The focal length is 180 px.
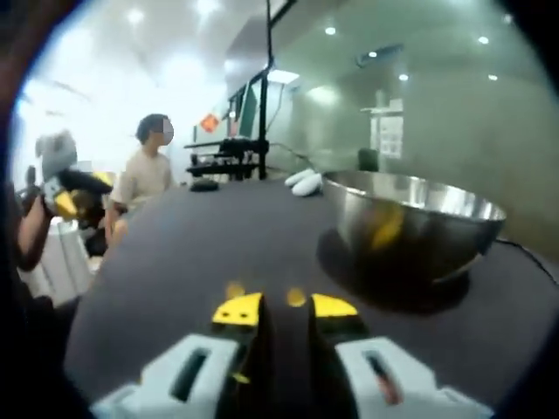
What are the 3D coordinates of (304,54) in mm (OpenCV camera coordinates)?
(100, -910, 778)

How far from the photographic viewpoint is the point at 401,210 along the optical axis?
0.083 m

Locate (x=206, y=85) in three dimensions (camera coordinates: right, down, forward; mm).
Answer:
(-1669, -2588, 2891)

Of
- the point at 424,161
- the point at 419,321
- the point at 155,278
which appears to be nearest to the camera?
the point at 419,321

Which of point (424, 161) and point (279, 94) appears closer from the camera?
point (424, 161)

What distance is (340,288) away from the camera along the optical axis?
0.486 ft

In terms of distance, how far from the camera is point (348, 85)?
0.598 meters

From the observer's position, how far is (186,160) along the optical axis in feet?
10.942

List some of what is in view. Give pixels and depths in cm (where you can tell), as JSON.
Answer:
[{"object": "stainless steel bowl", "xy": [410, 229], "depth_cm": 8.4}, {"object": "seated person", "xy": [148, 174]}]

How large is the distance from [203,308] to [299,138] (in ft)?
3.388

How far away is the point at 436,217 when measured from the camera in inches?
2.77

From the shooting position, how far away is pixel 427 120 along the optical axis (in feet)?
1.185

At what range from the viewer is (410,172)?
462 millimetres

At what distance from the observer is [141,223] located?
25.9 cm

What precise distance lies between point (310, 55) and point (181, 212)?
39.83 inches

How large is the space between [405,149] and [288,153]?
2.577 feet

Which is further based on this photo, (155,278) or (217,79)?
(217,79)

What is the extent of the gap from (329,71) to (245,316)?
0.941 m
